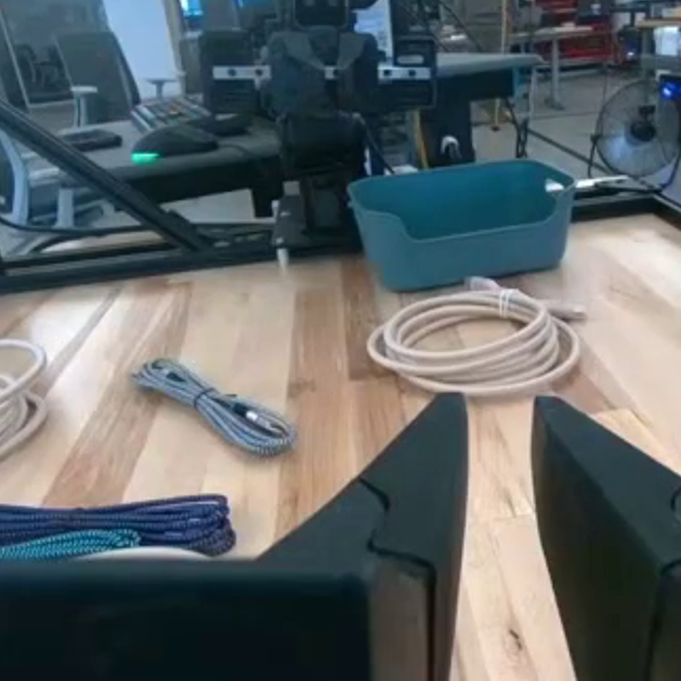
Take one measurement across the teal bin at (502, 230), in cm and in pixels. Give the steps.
Real size ~ 18.6 cm
Edges: (362, 237), (569, 211)
Size in the image = sqrt((569 - 362)**2 + (237 - 211)**2) = 209 px
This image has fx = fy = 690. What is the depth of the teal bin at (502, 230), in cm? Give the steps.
Depth = focal length * real size / size in the image = 690 * 18.6 / 209 = 61.4 cm
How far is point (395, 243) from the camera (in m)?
0.59
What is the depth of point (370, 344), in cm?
51.2
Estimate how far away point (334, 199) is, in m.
0.73
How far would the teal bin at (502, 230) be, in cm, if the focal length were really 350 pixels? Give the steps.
Depth = focal length * real size / size in the image = 350 * 18.6 / 209 = 31.1 cm
